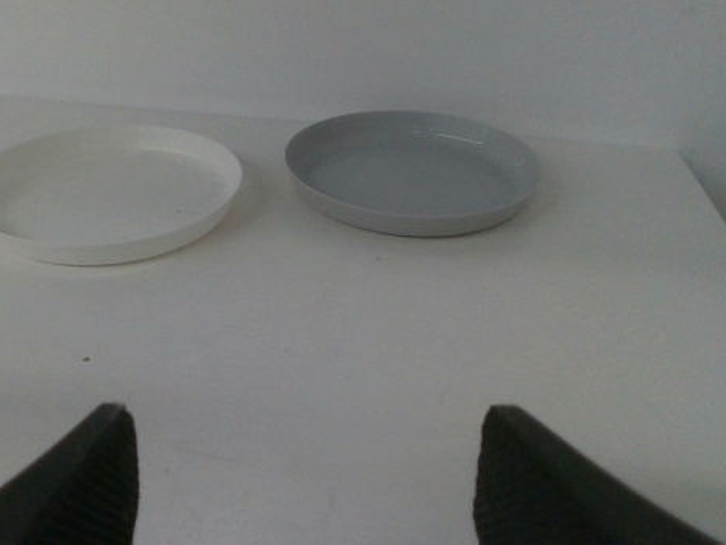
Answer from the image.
How far must I push the gripper forward so the fingertips line up with the grey bowl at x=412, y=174?

43.1 centimeters

Sideways move to line up with the grey bowl, please.

9.6 centimeters to the right

